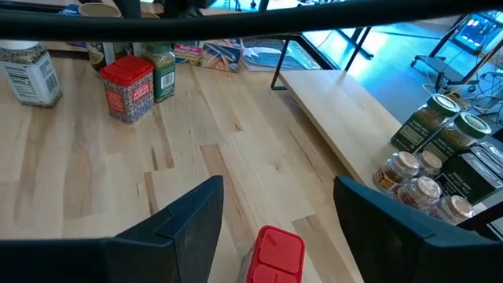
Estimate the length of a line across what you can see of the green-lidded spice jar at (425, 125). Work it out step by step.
True size ≈ 4.3 cm
Endpoints: (413, 113), (433, 133)
Size in the image = √((433 − 413)² + (133 − 113)²) = 28 px
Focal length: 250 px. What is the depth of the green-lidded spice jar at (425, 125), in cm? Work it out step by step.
Depth = focal length × true size ÷ size in the image = 250 × 4.3 ÷ 28 = 38.4 cm
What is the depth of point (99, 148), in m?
0.358
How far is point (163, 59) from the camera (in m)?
0.397
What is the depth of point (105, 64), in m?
0.433
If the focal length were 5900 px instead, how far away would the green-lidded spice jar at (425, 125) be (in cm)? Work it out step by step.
Depth = focal length × true size ÷ size in the image = 5900 × 4.3 ÷ 28 = 906.1 cm
